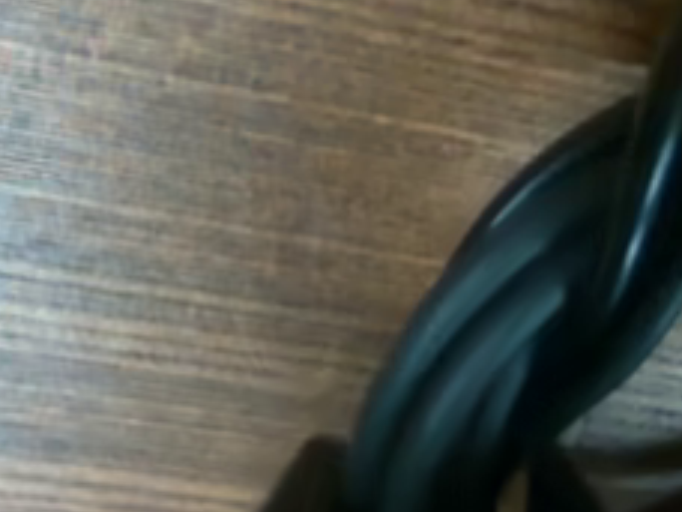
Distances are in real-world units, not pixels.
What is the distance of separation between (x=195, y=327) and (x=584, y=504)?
0.158ft

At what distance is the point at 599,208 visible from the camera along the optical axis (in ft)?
0.280

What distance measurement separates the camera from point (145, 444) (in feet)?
0.386

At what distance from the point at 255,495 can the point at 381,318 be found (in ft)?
0.095

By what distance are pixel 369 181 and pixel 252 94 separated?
0.015 m

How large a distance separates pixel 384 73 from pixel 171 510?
0.061m

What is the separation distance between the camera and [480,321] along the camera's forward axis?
8.7cm

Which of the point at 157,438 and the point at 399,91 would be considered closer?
the point at 399,91

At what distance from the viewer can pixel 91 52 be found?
94 mm

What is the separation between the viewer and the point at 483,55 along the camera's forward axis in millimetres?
93

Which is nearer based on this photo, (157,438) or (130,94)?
(130,94)

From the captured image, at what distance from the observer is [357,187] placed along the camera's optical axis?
0.330 feet

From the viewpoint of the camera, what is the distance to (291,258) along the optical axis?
0.345 feet

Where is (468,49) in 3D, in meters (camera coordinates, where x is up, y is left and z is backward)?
(0.020, -0.012, -0.093)

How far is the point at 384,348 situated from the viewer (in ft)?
0.362

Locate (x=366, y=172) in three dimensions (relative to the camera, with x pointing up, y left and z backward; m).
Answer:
(0.009, -0.003, -0.100)

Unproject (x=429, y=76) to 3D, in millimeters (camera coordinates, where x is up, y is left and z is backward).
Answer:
(18, -9, -94)

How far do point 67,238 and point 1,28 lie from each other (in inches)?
0.89

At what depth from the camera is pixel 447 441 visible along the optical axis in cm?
9.0

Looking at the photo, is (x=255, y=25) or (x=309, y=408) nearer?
(x=255, y=25)

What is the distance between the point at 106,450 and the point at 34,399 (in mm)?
10
